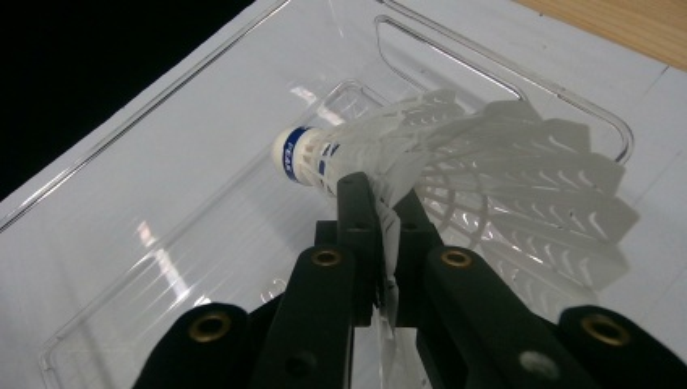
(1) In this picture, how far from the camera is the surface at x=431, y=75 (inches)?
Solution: About 9.2 inches
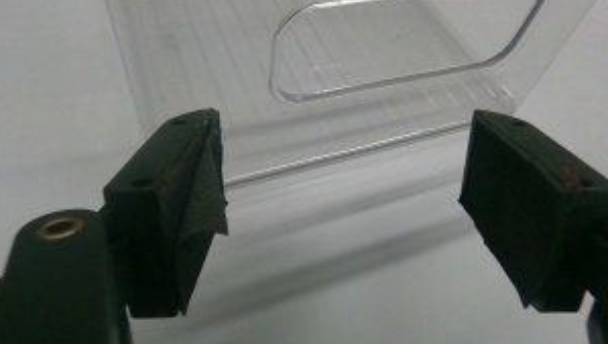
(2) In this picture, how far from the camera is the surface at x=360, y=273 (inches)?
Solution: About 5.5 inches
